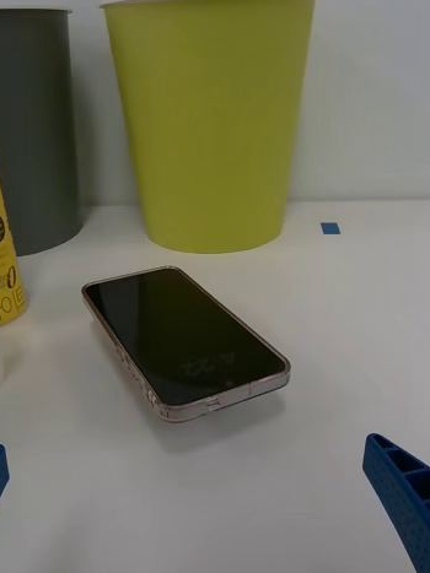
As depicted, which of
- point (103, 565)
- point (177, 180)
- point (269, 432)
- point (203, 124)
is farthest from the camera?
point (177, 180)

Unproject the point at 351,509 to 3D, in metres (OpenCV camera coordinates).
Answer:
(0.065, 0.106, 0.225)

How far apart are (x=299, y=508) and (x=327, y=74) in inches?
20.09

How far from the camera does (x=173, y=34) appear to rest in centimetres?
39.7

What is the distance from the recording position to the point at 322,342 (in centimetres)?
35.2

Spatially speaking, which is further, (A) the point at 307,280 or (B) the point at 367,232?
(B) the point at 367,232

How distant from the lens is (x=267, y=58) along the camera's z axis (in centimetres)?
42.0

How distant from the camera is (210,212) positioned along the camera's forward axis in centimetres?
47.9

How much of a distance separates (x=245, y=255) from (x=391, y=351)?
7.69 inches

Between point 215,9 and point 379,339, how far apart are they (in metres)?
0.282

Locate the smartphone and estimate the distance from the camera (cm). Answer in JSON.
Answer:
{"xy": [187, 341], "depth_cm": 28.7}

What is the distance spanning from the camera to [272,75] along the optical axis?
0.430 m

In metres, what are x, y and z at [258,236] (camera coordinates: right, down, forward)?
(0.045, -0.052, 0.511)

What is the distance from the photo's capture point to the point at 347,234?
0.540 meters

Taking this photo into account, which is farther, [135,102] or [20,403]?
[135,102]

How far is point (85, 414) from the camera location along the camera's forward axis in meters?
0.285

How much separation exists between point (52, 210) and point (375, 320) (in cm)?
34.3

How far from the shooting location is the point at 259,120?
1.464 ft
